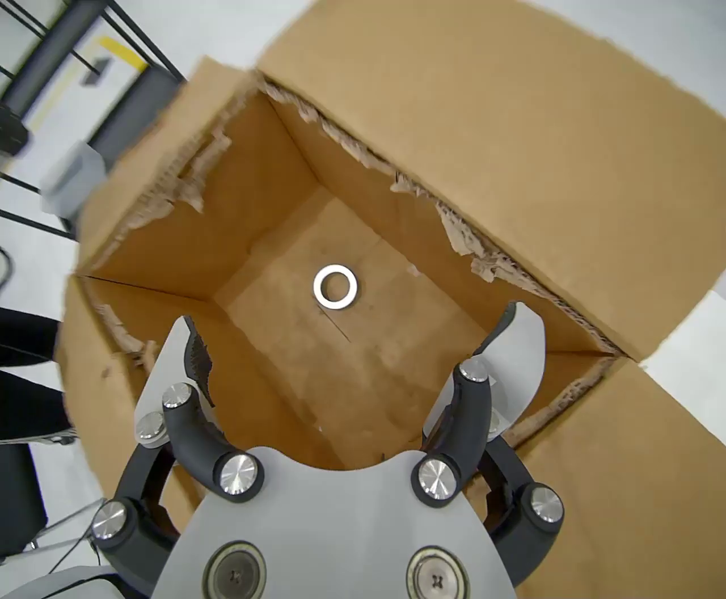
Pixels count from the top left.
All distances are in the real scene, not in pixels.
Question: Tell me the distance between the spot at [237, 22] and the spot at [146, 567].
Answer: 221.2 centimeters

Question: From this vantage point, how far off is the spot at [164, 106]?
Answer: 103.2 centimeters

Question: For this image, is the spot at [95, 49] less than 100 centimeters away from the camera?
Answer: no

